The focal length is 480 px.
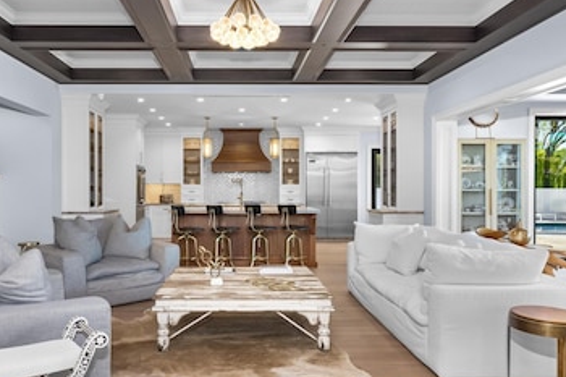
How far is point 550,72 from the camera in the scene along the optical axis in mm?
4489

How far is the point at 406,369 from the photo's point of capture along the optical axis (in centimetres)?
335

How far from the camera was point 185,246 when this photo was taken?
285 inches

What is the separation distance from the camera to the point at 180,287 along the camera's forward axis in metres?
3.77

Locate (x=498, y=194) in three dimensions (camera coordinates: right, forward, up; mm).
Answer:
(3465, 8056, -113)

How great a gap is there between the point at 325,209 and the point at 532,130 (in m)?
4.41

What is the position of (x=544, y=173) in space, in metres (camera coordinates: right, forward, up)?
(4.30, 8.32, 0.23)

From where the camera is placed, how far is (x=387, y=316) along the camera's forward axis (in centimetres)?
412

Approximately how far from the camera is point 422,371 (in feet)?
10.9

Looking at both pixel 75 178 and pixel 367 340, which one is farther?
pixel 75 178

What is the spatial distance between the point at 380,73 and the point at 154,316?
4.52 meters

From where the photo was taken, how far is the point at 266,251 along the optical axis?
293 inches

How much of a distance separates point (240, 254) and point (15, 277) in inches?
197

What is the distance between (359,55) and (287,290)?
144 inches

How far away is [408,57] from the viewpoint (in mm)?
6482

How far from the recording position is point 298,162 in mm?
10945

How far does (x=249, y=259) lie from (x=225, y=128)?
4185 mm

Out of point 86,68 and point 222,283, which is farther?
point 86,68

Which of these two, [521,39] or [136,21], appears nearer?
[136,21]

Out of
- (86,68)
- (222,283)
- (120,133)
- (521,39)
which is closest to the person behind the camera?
(222,283)

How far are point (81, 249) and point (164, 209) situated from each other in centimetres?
500

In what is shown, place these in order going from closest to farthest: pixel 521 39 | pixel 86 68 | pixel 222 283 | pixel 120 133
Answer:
1. pixel 222 283
2. pixel 521 39
3. pixel 86 68
4. pixel 120 133

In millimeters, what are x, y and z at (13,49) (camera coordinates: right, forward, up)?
(-2929, 4929, 1505)
